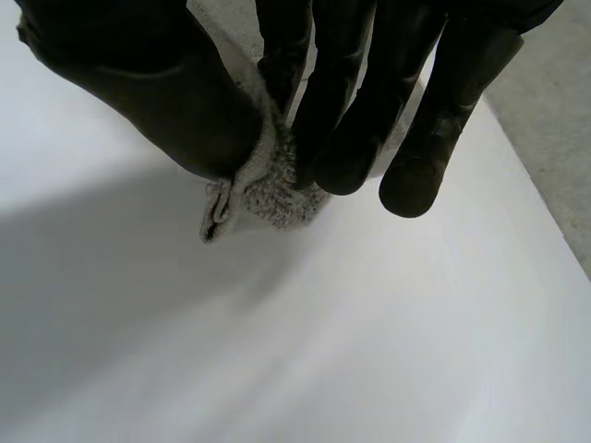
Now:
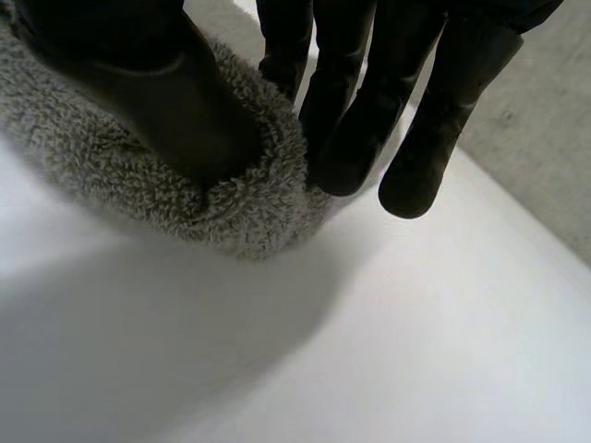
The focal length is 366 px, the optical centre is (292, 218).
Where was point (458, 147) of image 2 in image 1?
hidden
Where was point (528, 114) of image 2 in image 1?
[540, 38]
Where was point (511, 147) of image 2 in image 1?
[513, 70]
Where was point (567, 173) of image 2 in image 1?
[555, 107]
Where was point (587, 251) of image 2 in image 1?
[547, 183]
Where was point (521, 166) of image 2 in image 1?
[516, 92]
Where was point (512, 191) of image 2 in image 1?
[500, 115]
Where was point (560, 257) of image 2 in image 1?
[517, 184]
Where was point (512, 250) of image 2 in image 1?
[468, 168]
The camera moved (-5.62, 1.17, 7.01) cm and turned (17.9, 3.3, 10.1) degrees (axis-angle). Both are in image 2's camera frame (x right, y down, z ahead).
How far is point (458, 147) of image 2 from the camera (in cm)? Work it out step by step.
Same point in image 1: hidden, so can't triangulate
Estimated depth ~ 57.1 cm
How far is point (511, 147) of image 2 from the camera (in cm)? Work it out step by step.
Same point in image 1: (513, 70)
Lens distortion: small
Without the rotation = (513, 70) rotated by (-17.9, -3.3, -10.1) degrees = (452, 164)
Shift in x = 452 - 511 = -59 px
Pixels from centre = 452 - 292 = 160 px
Depth = (focal length * move right - pixels from centre * move ahead) / shift = (366 * (-5.62) - 160 * 7.01) / (-59) = (-2056.92 - 1121.6) / (-59) = -3178.52 / (-59) = 53.9 cm
